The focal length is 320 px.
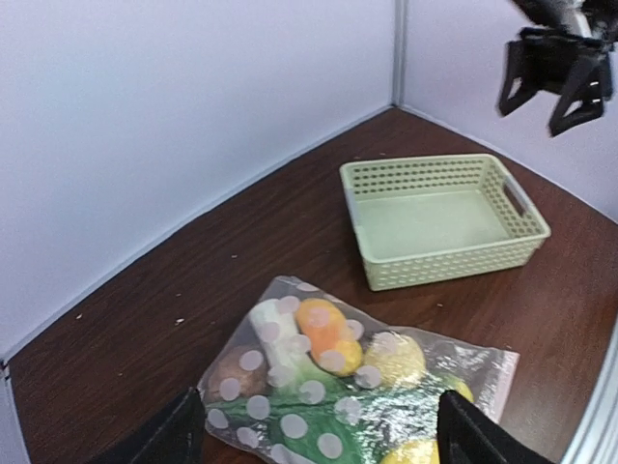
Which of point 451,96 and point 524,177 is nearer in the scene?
point 524,177

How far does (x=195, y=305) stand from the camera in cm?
46.5

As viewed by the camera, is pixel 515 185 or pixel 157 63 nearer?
pixel 157 63

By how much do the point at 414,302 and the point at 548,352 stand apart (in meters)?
0.22

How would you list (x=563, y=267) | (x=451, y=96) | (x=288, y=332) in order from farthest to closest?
(x=451, y=96) > (x=563, y=267) > (x=288, y=332)

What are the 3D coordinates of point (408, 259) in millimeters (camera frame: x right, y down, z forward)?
(116, 22, 399)

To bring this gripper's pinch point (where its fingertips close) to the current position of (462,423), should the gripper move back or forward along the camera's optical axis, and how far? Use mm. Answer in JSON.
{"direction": "back", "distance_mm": 19}

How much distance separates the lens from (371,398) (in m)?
0.28

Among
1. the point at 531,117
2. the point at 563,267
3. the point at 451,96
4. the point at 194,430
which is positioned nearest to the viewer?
the point at 194,430

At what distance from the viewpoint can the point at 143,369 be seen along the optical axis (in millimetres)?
396

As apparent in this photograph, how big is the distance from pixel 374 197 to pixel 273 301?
10.68 inches

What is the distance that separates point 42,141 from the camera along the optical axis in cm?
34.2

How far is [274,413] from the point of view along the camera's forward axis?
0.29 m

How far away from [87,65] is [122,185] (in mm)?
210

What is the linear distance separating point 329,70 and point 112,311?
655mm

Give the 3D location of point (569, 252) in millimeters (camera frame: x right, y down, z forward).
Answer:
(459, 19, 470)

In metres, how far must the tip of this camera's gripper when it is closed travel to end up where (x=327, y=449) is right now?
0.22

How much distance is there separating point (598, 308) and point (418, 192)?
385 millimetres

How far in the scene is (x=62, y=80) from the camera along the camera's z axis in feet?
1.06

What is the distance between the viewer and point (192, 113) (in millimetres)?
505

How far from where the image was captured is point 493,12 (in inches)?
20.40

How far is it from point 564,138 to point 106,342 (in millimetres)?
974

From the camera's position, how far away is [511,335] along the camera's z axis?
0.39 meters

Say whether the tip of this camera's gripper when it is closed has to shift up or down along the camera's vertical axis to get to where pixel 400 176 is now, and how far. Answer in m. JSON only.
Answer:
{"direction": "up", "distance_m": 0.164}

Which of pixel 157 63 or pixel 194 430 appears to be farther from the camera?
pixel 157 63

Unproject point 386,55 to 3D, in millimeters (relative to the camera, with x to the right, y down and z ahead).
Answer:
(184, -494, 754)

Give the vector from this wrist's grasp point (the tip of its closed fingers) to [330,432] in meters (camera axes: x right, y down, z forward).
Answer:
(0.012, 0.124, 0.175)
